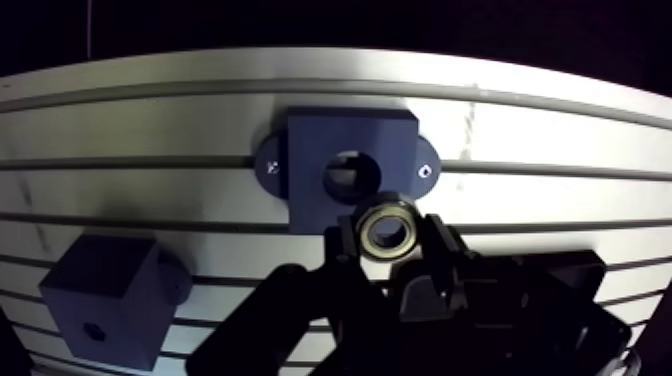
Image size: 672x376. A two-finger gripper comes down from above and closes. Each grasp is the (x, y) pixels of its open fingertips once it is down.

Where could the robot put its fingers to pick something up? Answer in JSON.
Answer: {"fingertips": [[567, 272], [592, 240]]}

